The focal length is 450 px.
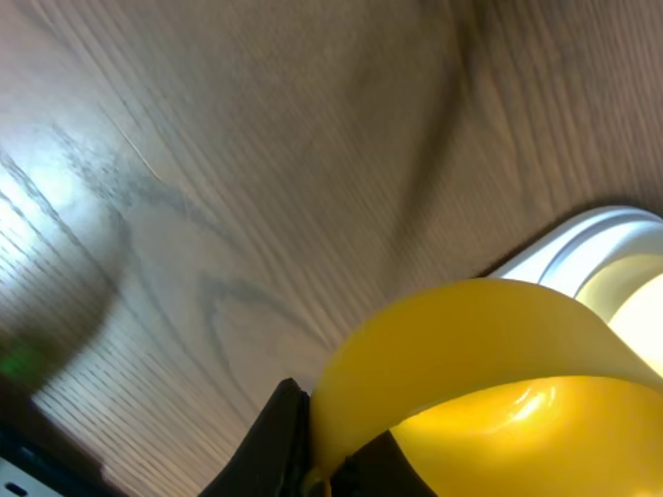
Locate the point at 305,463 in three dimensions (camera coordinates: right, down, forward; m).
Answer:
(-0.004, 0.036, 0.075)

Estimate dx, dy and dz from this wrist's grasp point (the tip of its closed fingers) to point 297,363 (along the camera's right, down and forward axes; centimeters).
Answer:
(-2.3, 5.4, 24.5)

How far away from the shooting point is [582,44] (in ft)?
1.00

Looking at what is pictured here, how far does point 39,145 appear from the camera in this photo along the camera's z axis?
25.2cm

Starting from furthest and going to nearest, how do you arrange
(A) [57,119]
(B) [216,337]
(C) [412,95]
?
(B) [216,337] > (C) [412,95] > (A) [57,119]

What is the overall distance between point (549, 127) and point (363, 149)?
5.40 inches

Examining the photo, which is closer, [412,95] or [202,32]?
[202,32]

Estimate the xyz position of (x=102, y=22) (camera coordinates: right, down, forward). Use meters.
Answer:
(-0.124, -0.123, 0.239)

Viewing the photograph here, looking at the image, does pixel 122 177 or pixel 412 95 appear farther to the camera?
pixel 412 95

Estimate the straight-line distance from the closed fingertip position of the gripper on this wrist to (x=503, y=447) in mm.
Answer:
50

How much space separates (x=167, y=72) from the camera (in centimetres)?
25.4

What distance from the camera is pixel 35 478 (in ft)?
0.96

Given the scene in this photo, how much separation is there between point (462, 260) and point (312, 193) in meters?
0.13

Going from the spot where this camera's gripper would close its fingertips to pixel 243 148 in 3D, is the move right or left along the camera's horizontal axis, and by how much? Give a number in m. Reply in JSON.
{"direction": "left", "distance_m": 0.052}

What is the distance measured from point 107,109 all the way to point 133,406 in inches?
8.15

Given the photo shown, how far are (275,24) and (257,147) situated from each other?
7.1 centimetres

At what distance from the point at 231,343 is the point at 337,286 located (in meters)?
0.09

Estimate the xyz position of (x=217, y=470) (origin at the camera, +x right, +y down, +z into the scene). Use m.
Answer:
(-0.092, 0.179, 0.358)

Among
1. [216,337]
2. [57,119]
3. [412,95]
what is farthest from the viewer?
[216,337]

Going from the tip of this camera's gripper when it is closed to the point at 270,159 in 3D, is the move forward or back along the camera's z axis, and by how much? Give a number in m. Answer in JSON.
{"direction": "forward", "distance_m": 0.188}

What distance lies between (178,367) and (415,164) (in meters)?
0.22

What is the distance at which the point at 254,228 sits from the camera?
0.974 feet

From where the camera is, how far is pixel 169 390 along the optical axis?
1.062 ft

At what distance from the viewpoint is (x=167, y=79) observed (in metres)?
0.26

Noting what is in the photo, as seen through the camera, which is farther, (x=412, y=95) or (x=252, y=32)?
(x=412, y=95)

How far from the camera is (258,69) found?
26.5 centimetres

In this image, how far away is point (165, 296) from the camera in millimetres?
299
